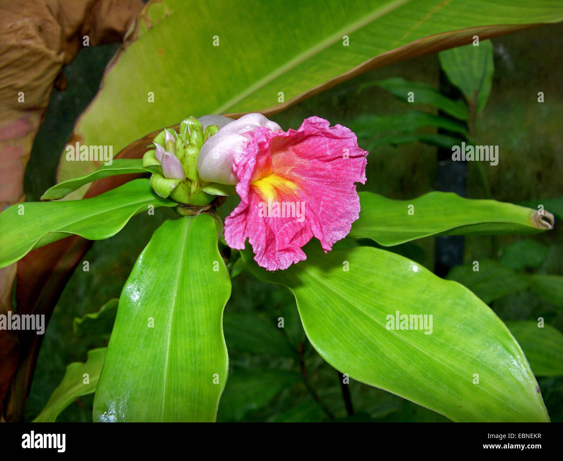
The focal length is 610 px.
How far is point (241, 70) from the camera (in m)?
0.35
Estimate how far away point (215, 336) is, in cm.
25.6
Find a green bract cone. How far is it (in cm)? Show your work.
Location: (180, 157)
Opposite edges: (178, 202), (185, 119)
Size in the image = sqrt((185 - 178)^2 + (202 - 119)^2) = 83 px
Real size ≈ 3.9 cm
Depth = focal length * real size / size in the image = 610 * 3.9 / 83 = 28.7 cm
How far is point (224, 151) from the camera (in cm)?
26.0
